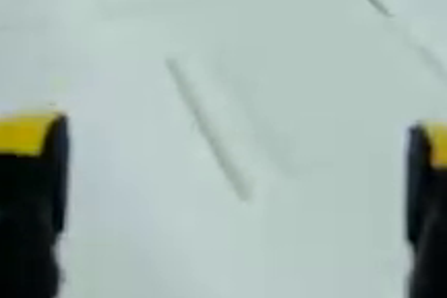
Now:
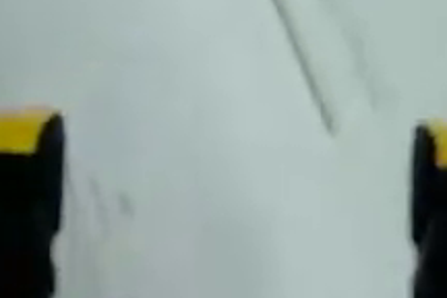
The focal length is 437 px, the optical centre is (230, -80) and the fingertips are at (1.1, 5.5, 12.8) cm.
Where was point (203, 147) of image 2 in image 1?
[126, 216]
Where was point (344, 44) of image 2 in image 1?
[248, 121]
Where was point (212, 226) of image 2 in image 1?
[143, 284]
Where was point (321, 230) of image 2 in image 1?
[245, 283]
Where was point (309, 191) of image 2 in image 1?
[228, 249]
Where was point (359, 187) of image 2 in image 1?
[275, 243]
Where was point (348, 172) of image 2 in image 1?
[260, 230]
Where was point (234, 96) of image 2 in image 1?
[149, 170]
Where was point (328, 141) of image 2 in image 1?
[239, 205]
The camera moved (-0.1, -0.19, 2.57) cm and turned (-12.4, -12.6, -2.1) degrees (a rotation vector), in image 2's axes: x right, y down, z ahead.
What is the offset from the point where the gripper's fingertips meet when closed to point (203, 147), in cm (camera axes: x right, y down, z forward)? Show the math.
In image 1: (126, 216)
Lens distortion: too large to triangulate
Estimated depth: about 17.1 cm
Right of the camera: about -1.2 cm
Down from the camera: about 9.9 cm
From the fingertips = (right, down, depth) - fingertips = (-1.2, 9.9, 17.1) - (1.1, 5.5, 12.8) = (-2.3, 4.4, 4.3) cm
Between the fingers? no
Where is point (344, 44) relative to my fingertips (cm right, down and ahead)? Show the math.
In image 1: (248, 121)
Lens distortion: too large to triangulate
Estimated depth: about 22.1 cm
Right of the camera: about 6.1 cm
Down from the camera: about 6.6 cm
From the fingertips = (right, down, depth) - fingertips = (6.1, 6.6, 22.1) - (1.1, 5.5, 12.8) = (5.0, 1.1, 9.3) cm
Between the fingers? no
